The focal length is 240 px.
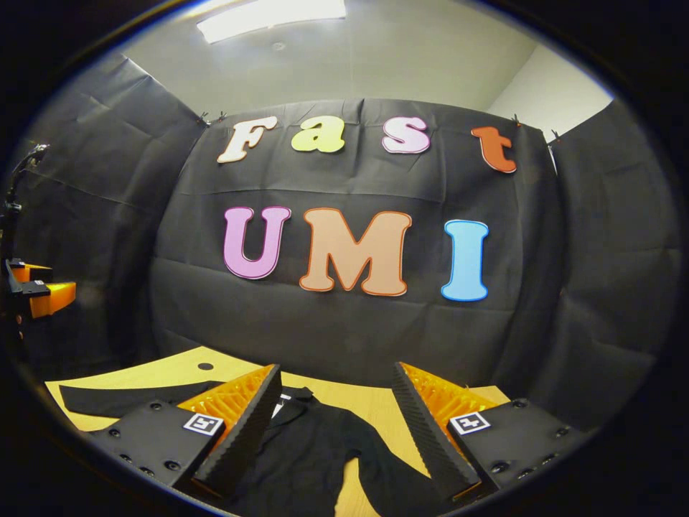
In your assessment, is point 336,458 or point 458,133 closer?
point 336,458

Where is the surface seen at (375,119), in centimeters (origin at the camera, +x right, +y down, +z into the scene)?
(16.2, -80.6, 100.9)

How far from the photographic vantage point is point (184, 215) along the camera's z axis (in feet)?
3.43

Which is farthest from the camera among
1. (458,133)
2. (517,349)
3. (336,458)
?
(458,133)

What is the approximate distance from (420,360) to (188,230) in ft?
4.08

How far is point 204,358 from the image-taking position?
0.73 metres

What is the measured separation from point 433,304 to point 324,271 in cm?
41.0

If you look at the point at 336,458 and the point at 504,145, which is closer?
the point at 336,458

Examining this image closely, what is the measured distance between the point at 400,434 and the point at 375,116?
144.5 centimetres

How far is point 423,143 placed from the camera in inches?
36.34

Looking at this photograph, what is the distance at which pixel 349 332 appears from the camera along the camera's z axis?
79.5 centimetres

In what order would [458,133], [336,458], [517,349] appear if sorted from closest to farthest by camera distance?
1. [336,458]
2. [517,349]
3. [458,133]

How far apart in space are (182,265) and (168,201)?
52.7cm

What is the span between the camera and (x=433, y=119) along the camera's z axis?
3.135ft

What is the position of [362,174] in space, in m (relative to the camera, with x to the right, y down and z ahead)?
(0.076, -0.397, 0.933)

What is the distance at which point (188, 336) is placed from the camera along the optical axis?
0.91 metres

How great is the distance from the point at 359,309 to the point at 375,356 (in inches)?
7.90

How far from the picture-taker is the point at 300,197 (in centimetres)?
94.4

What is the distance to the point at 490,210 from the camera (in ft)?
2.62

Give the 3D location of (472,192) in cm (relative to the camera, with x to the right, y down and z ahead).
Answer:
(51.6, -31.5, 82.7)

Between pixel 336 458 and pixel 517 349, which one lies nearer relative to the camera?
pixel 336 458

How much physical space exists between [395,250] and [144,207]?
4.330 feet

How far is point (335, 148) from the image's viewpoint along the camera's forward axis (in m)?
0.99
